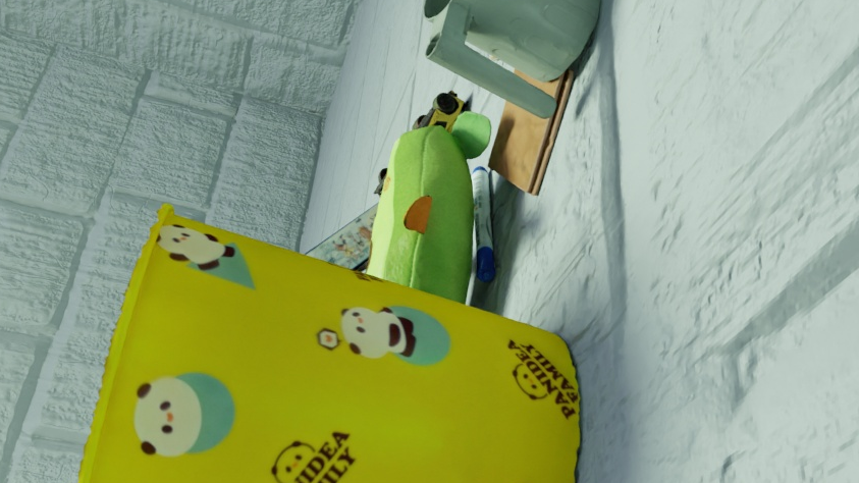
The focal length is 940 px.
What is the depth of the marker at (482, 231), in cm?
82.2
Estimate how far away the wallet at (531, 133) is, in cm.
75.0
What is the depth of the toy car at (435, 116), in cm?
102.5
